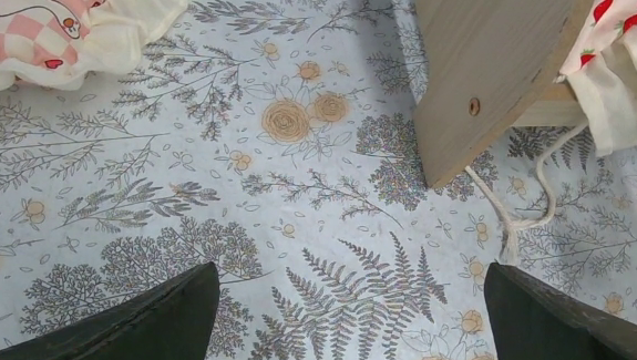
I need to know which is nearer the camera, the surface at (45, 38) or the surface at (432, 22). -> The surface at (45, 38).
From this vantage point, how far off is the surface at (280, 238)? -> Roughly 362 millimeters.
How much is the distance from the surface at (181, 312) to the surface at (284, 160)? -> Roughly 273 millimeters.
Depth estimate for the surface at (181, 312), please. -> Roughly 120 millimeters.
